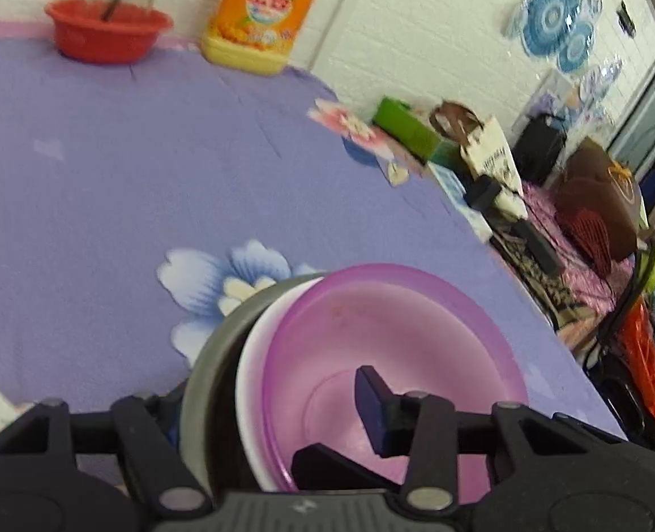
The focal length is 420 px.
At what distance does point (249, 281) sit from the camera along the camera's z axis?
283 millimetres

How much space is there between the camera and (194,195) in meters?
0.326

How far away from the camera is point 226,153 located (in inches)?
15.62

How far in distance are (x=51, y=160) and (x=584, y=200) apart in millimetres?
1343

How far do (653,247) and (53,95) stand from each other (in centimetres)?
131.4

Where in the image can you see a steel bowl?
(205, 379)

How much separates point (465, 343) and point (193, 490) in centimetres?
14.8

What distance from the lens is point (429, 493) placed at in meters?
0.061

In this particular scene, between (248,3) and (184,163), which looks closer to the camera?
(184,163)

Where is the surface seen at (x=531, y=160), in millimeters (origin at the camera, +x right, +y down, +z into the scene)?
(730, -378, 1354)

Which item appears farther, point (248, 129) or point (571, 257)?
point (571, 257)

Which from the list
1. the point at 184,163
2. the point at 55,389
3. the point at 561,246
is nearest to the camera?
the point at 55,389

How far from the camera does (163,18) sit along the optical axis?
0.496 m

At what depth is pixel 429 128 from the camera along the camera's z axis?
87.1 centimetres

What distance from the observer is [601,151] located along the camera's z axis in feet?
4.312

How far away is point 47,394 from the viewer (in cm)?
16.3

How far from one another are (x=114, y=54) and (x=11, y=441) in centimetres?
52.3

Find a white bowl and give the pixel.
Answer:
(250, 368)

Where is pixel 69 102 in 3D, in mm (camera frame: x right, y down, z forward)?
(-262, -171, 352)
